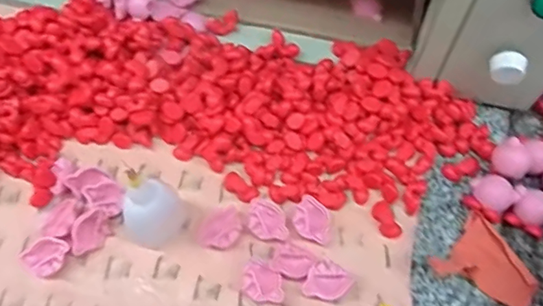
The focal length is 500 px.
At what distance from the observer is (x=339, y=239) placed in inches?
15.69

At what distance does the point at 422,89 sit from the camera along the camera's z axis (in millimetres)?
442

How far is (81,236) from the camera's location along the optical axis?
1.269ft

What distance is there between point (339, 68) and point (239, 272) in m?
0.197

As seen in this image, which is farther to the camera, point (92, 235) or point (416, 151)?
point (416, 151)

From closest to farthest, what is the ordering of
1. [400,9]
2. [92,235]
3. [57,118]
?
[92,235] → [57,118] → [400,9]

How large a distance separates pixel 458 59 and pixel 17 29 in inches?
14.72

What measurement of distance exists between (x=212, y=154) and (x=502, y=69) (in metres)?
0.235

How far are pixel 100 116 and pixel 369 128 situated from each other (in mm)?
229

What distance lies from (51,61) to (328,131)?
0.241 meters

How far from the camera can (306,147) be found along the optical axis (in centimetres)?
42.5

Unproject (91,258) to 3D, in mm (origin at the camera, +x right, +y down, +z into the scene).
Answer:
(-142, 83, 397)

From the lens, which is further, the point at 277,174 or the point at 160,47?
the point at 160,47

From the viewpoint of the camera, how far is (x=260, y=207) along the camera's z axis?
0.401 meters

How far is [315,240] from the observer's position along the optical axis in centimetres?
38.9

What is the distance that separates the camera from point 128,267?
1.289 feet

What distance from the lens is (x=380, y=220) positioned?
0.405 meters

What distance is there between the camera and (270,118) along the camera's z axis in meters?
0.429

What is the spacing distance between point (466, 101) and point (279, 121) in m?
0.174

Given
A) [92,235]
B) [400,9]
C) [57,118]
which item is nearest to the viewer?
[92,235]

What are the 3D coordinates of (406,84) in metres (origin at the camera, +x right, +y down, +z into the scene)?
(0.118, -0.060, 0.440)

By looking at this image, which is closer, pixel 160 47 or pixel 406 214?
pixel 406 214

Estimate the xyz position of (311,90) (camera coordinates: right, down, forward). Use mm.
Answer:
(35, -55, 443)
